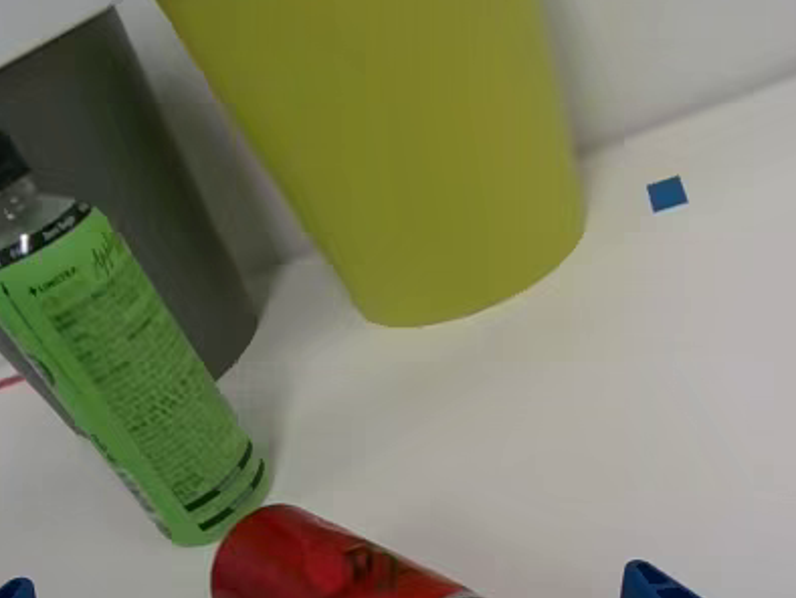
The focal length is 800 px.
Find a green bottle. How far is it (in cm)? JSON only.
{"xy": [65, 287], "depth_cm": 32.0}
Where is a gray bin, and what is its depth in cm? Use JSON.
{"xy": [85, 112], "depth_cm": 43.8}
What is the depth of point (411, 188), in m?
0.413
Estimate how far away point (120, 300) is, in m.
0.335
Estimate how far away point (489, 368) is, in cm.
40.3
